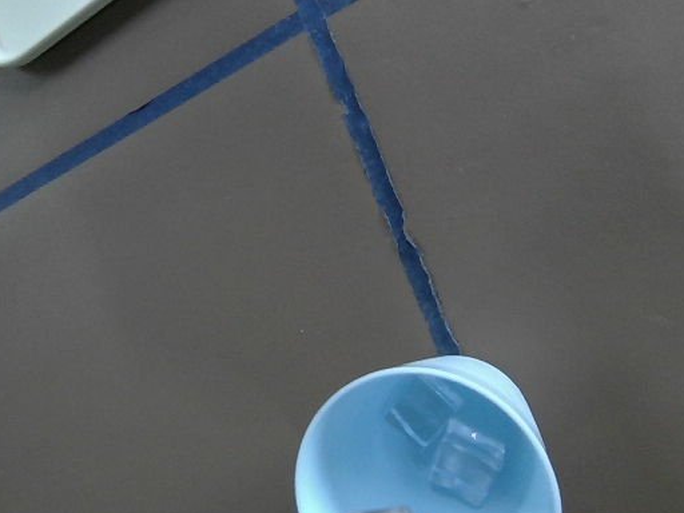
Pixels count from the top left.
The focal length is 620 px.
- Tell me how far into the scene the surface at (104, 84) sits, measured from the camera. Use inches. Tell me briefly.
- Seen from the camera, the surface at (104, 84) lies at a depth of 12.2 inches.
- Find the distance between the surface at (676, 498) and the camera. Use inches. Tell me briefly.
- From where the picture was taken, the surface at (676, 498) is about 9.1 inches away.
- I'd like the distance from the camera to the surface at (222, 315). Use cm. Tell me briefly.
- The surface at (222, 315) appears at a camera distance of 29.2 centimeters.
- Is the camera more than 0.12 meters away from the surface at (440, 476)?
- Yes
